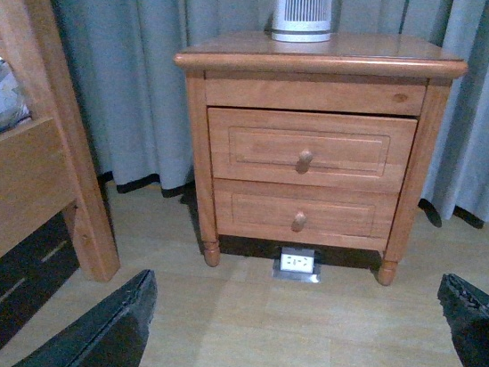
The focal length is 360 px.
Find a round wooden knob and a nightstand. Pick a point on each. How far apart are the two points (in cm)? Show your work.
Round wooden knob: at (305, 159), depth ≈ 66.2 cm
Nightstand: at (313, 134), depth ≈ 63.9 cm
Gap in the image plane ≈ 4.2 cm
Depth gap = 66.2 - 63.9 = 2.3 cm
Distance = sqrt(gap in the image plane^2 + depth gap^2) = sqrt(4.2^2 + 2.3^2) = 4.8 cm
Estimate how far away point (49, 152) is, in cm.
63.3
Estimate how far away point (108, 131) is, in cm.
99.2
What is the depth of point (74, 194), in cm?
69.3
